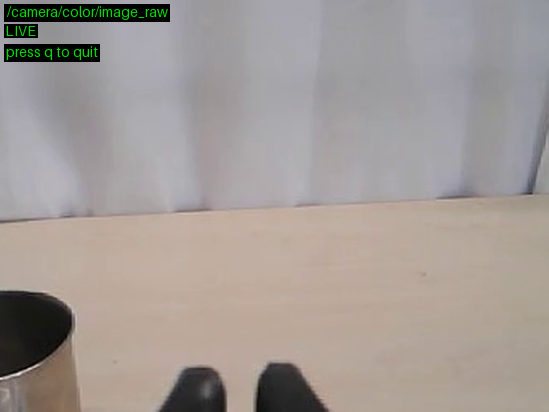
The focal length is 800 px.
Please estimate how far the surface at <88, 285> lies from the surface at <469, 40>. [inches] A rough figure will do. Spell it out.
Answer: Fifteen inches
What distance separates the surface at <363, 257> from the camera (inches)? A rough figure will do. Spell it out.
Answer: Twenty-five inches
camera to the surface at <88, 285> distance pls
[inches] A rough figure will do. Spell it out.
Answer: Twenty-four inches
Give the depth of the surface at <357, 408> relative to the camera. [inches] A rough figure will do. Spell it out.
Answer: Nineteen inches
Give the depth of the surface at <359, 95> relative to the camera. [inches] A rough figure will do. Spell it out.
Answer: Twenty-eight inches
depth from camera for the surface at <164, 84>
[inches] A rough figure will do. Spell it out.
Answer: Twenty-seven inches
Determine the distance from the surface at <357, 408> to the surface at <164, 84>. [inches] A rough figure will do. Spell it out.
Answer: Thirteen inches
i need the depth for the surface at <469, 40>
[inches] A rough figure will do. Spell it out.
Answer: Twenty-seven inches
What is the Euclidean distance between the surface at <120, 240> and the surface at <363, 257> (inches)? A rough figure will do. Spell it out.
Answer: Eight inches
